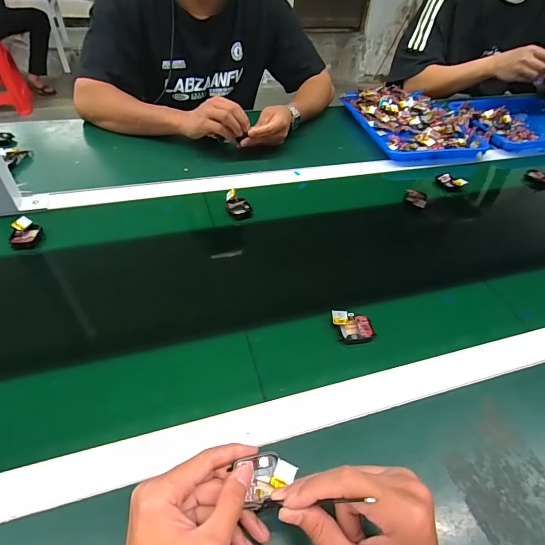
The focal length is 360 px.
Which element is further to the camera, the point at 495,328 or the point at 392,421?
the point at 495,328

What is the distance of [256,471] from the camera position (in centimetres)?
31.6

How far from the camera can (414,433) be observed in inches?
14.76

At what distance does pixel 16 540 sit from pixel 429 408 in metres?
0.396

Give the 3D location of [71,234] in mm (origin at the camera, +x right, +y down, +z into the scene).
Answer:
(-309, -59, 551)

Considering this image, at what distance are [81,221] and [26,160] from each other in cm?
23.1

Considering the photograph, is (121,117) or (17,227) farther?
(121,117)

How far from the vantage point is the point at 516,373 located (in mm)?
433

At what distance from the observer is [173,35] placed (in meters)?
0.798

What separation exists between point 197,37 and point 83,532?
910 mm

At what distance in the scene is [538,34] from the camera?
1127 mm

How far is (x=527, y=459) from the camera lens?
36.6cm

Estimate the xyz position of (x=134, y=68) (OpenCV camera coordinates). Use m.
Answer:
(-0.311, -0.459, 0.808)

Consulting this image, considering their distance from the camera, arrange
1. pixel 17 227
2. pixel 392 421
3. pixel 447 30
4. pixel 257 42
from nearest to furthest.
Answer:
pixel 392 421, pixel 17 227, pixel 257 42, pixel 447 30

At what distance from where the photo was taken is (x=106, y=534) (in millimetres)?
298

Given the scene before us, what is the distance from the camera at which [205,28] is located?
0.809 m

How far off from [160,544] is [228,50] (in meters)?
0.936

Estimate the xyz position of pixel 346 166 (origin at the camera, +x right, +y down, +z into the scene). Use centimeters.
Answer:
(15.1, -21.6, 73.5)

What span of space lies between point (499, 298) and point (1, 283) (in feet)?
2.613

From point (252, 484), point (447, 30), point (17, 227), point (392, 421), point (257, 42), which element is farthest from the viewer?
point (447, 30)

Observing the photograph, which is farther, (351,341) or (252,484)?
(351,341)

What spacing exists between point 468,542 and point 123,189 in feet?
2.179

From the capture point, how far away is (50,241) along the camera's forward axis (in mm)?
534
